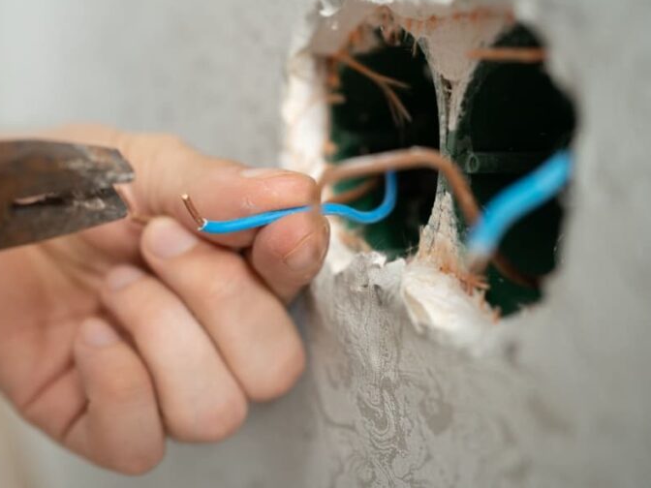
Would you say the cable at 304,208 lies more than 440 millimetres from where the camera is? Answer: no
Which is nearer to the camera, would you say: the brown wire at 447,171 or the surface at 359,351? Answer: the brown wire at 447,171
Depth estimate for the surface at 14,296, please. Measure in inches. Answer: about 12 inches
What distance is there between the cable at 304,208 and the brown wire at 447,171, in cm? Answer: about 4 centimetres
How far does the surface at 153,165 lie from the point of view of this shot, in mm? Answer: about 270 millimetres
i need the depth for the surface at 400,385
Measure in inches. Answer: about 8 inches
